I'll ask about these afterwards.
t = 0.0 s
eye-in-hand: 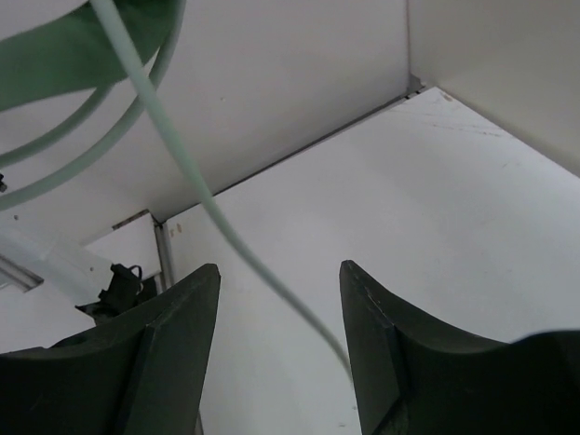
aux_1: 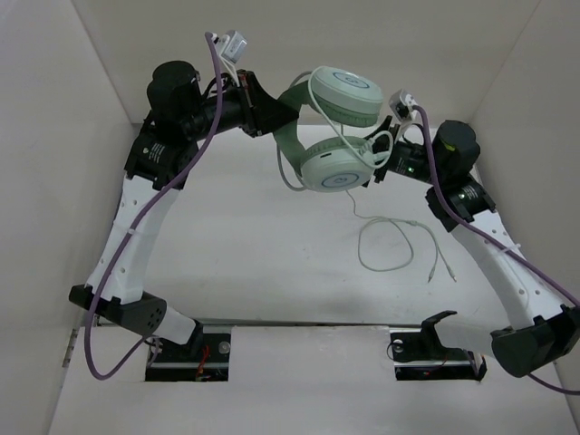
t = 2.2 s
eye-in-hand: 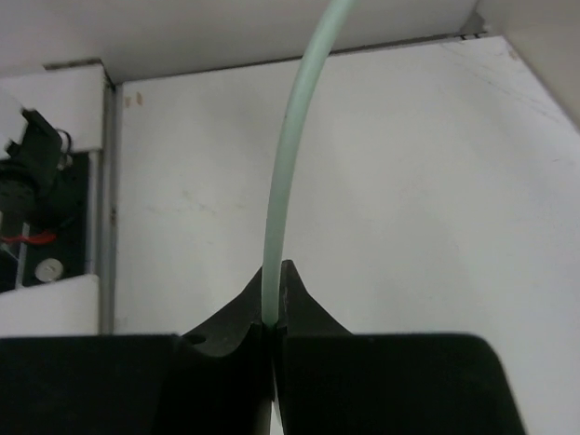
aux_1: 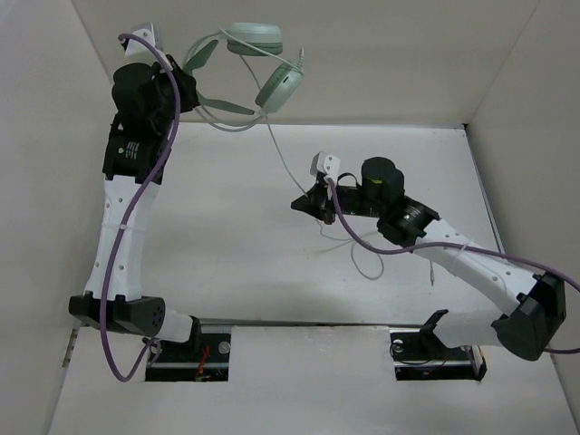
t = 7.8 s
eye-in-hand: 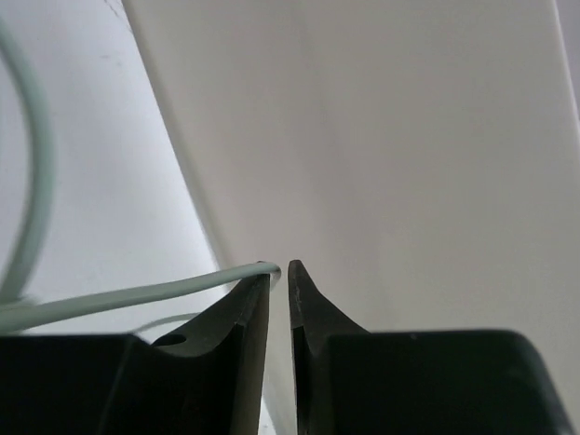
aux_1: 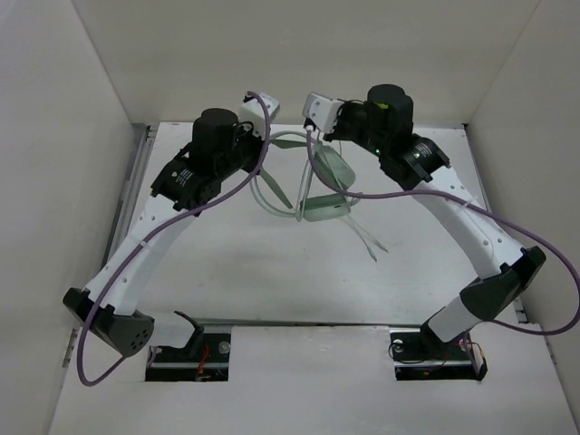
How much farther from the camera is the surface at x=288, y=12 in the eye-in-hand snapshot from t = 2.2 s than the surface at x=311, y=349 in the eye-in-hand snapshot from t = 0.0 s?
12.2 centimetres
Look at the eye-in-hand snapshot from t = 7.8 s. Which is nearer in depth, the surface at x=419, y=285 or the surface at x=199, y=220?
the surface at x=419, y=285
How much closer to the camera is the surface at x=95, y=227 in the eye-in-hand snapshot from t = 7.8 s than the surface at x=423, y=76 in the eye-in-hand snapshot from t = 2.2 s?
13.7 centimetres
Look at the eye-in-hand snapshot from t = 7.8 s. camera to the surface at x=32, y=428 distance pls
2.9 centimetres
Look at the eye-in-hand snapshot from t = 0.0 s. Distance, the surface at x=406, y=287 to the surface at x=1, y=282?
88.2 centimetres
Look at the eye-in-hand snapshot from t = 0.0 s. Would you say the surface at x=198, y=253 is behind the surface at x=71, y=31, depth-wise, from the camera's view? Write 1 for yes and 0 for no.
1
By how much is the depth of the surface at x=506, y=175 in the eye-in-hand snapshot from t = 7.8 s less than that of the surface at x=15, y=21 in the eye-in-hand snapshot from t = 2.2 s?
15.4 centimetres
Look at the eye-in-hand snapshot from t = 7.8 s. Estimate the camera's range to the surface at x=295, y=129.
52.1 centimetres
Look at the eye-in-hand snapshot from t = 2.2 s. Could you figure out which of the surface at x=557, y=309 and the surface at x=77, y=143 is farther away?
the surface at x=77, y=143
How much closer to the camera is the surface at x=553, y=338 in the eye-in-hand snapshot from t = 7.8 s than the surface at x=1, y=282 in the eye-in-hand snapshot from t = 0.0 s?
39.7 centimetres
